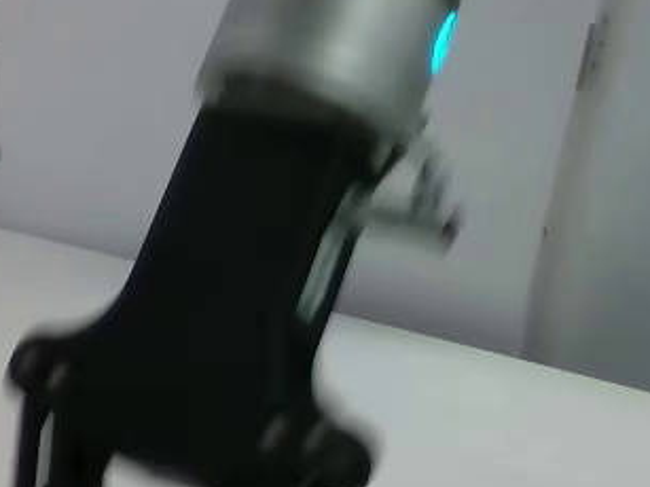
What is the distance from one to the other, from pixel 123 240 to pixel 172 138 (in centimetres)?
8.0

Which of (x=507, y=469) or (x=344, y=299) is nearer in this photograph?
(x=507, y=469)

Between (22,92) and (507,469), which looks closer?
(507,469)

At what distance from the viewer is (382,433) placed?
0.68 m

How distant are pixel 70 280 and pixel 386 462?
10.45 inches

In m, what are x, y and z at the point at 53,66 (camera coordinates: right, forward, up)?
(-0.181, 0.855, 0.118)

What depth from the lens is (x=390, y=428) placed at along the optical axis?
0.68 meters

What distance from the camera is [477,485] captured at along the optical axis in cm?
64.0

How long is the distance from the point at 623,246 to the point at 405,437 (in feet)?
0.82

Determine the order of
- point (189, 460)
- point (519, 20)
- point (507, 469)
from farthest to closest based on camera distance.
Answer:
point (519, 20) > point (507, 469) > point (189, 460)

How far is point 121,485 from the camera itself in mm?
579

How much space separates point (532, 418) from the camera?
73.1 cm

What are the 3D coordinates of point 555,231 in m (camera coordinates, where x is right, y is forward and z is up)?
(0.151, 0.845, 0.008)

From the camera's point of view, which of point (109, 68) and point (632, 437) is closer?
point (632, 437)

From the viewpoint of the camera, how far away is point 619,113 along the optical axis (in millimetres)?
823

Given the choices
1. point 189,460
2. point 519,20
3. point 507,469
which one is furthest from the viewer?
point 519,20

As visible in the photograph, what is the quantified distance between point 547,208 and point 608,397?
131mm

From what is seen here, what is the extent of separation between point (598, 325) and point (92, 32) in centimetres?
38.7

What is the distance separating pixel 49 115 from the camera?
2.836 ft

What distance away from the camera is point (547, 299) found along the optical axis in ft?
2.82

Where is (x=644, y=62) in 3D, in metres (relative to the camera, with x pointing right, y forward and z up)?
(0.201, 0.814, 0.114)

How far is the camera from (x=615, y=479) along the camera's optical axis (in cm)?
67.7
